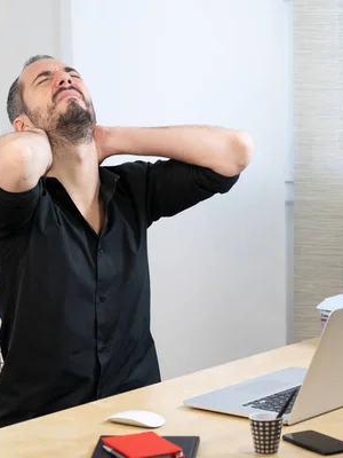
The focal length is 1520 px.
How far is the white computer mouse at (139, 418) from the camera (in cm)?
286.9
